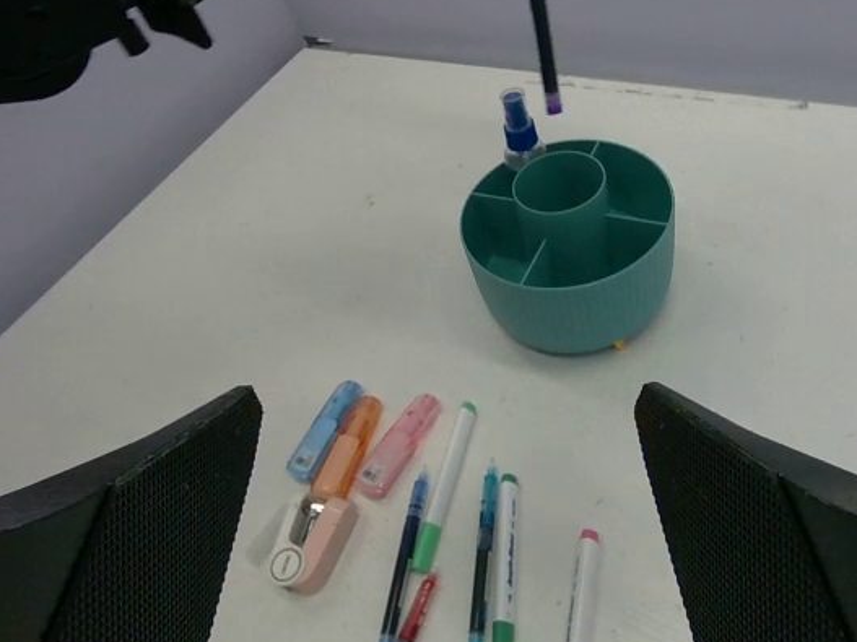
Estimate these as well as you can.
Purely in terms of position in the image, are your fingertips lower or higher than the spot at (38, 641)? Higher.
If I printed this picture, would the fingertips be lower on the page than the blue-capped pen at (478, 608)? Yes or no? No.
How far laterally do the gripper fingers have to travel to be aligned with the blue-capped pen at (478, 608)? 1.6 centimetres to the right.
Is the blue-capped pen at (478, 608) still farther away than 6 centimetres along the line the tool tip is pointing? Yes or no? No.
